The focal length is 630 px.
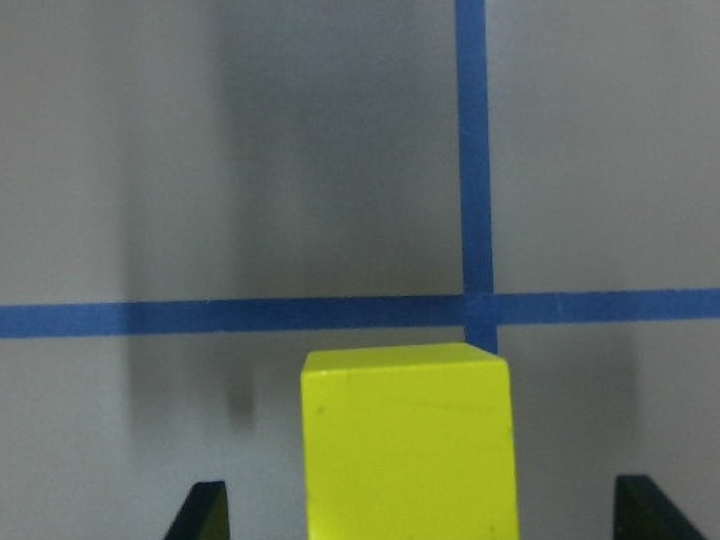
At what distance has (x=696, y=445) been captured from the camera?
197 millimetres

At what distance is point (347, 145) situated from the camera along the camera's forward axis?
0.195 metres

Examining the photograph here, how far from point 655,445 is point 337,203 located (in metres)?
0.124

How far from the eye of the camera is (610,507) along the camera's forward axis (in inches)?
7.67

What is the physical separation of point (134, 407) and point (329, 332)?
0.062m

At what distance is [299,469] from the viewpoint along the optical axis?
0.191 m

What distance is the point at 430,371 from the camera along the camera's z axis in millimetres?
141

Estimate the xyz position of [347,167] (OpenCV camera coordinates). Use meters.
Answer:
(-0.004, -0.032, 0.195)

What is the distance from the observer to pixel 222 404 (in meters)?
0.190

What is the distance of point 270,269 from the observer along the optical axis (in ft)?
0.632

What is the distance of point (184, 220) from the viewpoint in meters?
0.192

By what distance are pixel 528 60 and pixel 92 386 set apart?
167 mm

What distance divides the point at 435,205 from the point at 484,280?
28 mm

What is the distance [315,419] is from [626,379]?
0.357ft

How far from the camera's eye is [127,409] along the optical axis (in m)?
0.189

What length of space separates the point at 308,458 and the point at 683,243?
13.8 centimetres

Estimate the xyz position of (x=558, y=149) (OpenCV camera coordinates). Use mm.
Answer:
(62, -38, 198)

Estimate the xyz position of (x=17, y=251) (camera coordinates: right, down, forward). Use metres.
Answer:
(-0.102, -0.005, 0.189)
